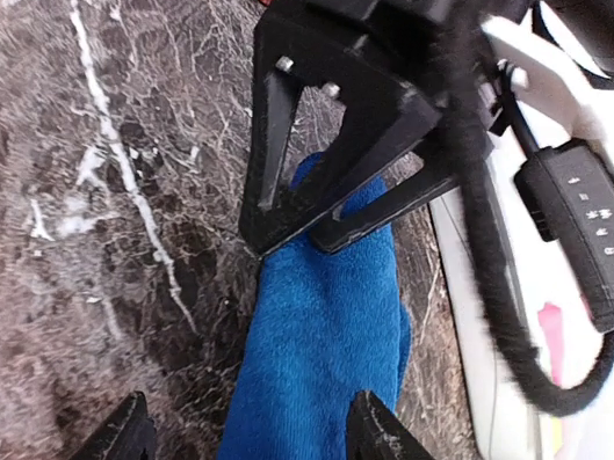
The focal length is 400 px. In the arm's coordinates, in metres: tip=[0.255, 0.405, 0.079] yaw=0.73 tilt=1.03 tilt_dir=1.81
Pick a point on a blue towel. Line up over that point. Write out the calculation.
Blue towel: at (327, 337)
Spot straight below the gripper: (142, 395)
Offset right in the picture ~ 0.055 m
Offset up in the picture ~ 0.024 m
Picture right, in the arm's axes = (cos(yaw), sin(yaw)) = (cos(0.73), sin(0.73)) = (0.745, 0.667)
Picture up, in the arm's axes = (-sin(yaw), cos(yaw)) = (-0.667, 0.745)
Move = offset right * picture right + offset up * picture up = 0.055 * (0.745, 0.667) + 0.024 * (-0.667, 0.745) = (0.025, 0.055) m
New position = tip + move = (0.255, 0.405) + (0.025, 0.055) = (0.280, 0.460) m
Distance to move = sqrt(0.025**2 + 0.055**2) = 0.060 m
Lined up before the move (within 0.02 m)? 0.060 >= 0.02, so no
